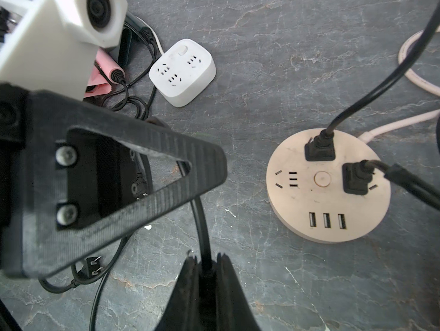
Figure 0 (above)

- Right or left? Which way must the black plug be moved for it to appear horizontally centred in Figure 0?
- Left
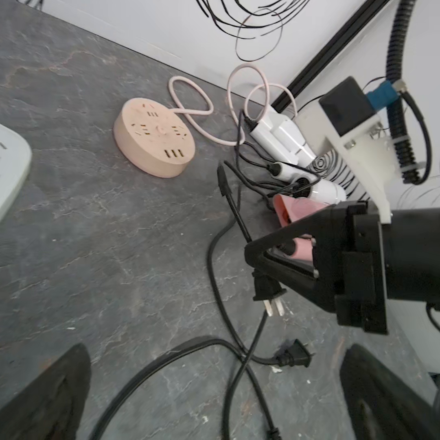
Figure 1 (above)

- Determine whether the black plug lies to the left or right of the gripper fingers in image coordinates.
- Right
